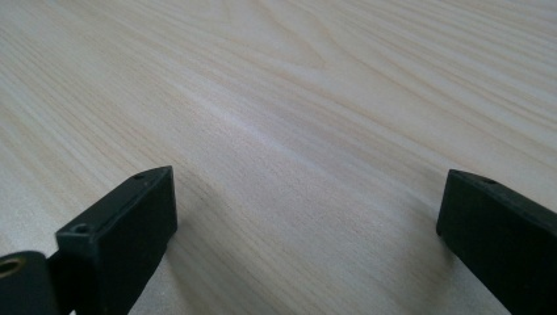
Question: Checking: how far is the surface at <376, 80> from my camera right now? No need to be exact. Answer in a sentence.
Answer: The camera is 13 centimetres from the surface at <376, 80>.

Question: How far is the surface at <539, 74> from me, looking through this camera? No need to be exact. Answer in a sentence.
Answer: The surface at <539, 74> sits about 13 centimetres away.

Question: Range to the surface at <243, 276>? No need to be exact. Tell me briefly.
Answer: Approximately 9 centimetres.

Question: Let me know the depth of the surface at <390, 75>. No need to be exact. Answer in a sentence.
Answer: That's 13 centimetres.

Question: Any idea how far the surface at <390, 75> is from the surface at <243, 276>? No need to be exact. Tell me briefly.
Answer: Somewhere around 11 centimetres.

